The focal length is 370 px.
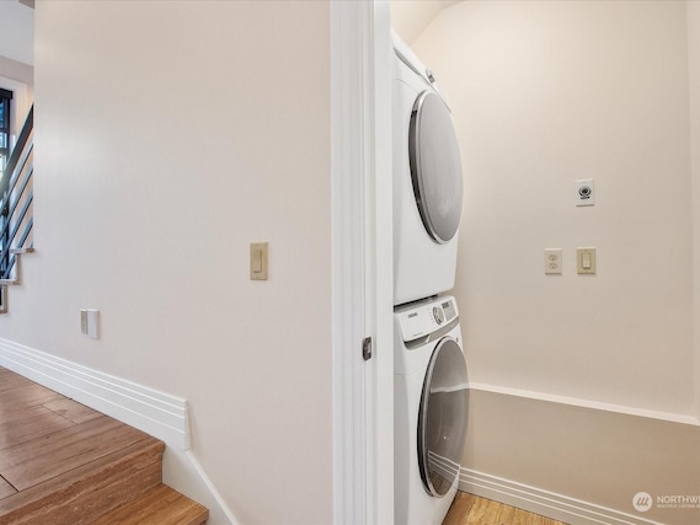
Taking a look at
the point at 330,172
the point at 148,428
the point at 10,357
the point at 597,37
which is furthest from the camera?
the point at 10,357

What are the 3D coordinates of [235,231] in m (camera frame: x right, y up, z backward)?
(-0.34, 0.09, -1.06)

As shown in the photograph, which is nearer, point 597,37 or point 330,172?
point 330,172

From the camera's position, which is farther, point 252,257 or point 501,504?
point 501,504

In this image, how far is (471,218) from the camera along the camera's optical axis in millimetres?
1818

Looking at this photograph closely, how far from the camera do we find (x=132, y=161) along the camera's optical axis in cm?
136

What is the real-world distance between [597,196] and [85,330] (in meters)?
2.26

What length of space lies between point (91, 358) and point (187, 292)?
2.47 feet

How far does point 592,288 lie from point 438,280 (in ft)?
2.34

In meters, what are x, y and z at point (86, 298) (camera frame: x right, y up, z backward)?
(-1.15, -0.16, -1.56)

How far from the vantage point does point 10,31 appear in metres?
3.07

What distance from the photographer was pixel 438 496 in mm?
1270

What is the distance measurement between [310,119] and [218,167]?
364 mm

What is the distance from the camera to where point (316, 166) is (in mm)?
904

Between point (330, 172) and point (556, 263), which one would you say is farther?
point (556, 263)

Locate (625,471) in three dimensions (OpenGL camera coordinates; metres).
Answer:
(1.09, -0.83, -1.51)

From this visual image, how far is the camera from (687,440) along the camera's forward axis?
56.2 inches

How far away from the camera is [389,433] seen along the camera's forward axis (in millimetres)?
937

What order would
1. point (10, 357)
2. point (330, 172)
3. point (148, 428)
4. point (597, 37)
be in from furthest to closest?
point (10, 357) → point (597, 37) → point (148, 428) → point (330, 172)

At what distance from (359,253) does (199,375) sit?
0.70m

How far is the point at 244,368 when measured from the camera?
1048mm

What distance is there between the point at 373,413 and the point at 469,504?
1179mm

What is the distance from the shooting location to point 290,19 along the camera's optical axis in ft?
3.12
